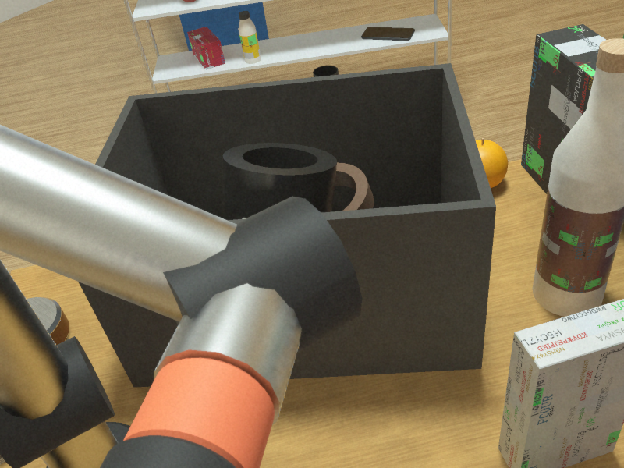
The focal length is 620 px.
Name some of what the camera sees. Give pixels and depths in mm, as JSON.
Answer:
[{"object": "bottle", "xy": [585, 197], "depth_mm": 585}]

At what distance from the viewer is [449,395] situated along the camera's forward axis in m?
0.636

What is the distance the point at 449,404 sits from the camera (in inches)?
24.75

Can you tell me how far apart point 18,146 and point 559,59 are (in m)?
0.641

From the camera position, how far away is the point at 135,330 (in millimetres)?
628

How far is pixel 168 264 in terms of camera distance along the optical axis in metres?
0.296

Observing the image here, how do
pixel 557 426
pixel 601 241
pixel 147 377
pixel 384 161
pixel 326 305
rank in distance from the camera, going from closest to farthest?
pixel 326 305, pixel 557 426, pixel 601 241, pixel 147 377, pixel 384 161

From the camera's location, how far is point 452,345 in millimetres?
631

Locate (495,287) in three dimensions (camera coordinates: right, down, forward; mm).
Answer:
(218, 63, 738)

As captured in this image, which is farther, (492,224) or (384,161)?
(384,161)

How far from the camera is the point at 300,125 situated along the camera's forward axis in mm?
754

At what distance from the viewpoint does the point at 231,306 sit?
0.280 meters

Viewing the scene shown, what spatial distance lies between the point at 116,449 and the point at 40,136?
2.463m

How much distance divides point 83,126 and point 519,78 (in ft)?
5.531

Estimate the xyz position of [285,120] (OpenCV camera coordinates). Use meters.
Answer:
(-0.032, -0.137, 0.750)

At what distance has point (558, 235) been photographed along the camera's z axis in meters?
0.633

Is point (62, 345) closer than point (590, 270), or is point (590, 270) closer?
point (62, 345)

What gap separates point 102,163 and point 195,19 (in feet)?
6.968
